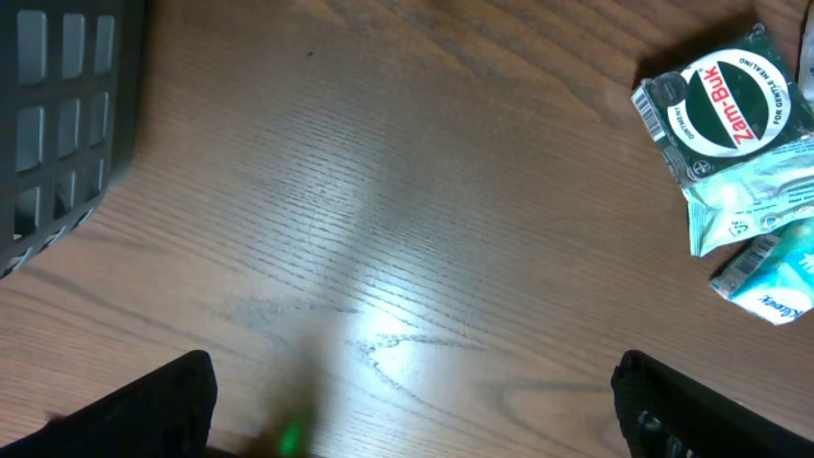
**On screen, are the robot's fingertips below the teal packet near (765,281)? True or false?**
true

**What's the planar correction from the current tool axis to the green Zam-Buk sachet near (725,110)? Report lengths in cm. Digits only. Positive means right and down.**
(16.5, -3.5)

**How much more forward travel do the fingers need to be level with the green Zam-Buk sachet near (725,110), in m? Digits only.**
0.149

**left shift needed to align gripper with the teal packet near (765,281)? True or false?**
false

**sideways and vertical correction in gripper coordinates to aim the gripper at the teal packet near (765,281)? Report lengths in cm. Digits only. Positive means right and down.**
(22.5, 7.1)

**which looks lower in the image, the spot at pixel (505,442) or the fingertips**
the spot at pixel (505,442)

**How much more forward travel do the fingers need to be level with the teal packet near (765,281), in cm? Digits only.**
14.7

